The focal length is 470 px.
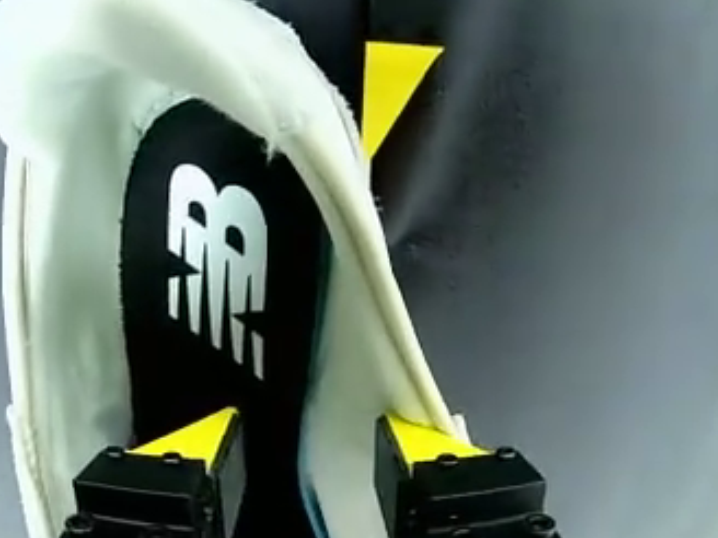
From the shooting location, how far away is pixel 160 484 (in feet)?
0.243

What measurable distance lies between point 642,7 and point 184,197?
0.664 feet

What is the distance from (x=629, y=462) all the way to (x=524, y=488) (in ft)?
0.609

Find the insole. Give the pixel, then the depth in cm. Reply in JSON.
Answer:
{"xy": [215, 272], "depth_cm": 12.6}

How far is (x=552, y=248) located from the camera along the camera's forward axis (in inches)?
6.76

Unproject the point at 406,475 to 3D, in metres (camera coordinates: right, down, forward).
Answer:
(0.010, 0.042, 0.088)

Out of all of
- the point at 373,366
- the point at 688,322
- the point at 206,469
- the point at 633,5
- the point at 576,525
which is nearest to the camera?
the point at 206,469

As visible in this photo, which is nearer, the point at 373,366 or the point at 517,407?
the point at 373,366

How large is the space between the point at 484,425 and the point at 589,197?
0.104 m

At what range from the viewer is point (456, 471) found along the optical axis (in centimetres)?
8.4

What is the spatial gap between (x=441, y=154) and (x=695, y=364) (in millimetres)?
181

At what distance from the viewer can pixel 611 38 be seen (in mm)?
155

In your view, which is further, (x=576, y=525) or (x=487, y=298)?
(x=576, y=525)

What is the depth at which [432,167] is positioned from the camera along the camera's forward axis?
160mm

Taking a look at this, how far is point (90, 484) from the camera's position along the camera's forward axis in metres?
0.068

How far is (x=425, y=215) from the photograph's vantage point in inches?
6.47

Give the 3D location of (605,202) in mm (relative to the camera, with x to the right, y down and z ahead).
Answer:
(102, -25, 170)

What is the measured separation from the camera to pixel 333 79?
0.150 m
